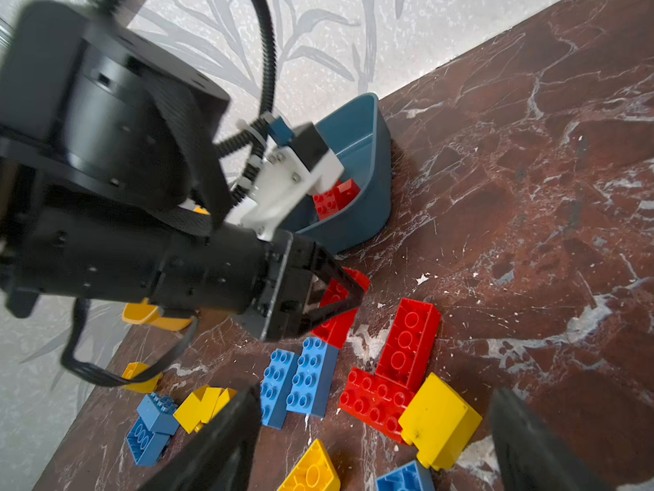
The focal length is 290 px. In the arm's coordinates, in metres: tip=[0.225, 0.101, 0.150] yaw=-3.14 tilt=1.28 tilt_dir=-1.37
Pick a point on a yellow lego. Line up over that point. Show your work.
Yellow lego: at (438, 421)
Spot straight below the gripper: (493, 461)
Error right in the image: about -0.021 m
Error up in the image: about 0.017 m
Image right, in the arm's axes = (cos(yaw), sin(yaw)) = (cos(-3.14), sin(-3.14)) = (-1.000, -0.002)
Image up, in the arm's axes = (-sin(yaw), cos(yaw)) = (0.002, -1.000)
Move = error right * image right + error up * image up = -0.021 * (-1.000, -0.002) + 0.017 * (0.002, -1.000) = (0.021, -0.017) m
Goal = tip + move = (0.225, 0.101) + (0.021, -0.017) = (0.246, 0.084) m
Distance to move = sqrt(0.021^2 + (-0.017)^2) = 0.027 m
Lined up already (within 0.02 m)? 0.027 >= 0.02, so no
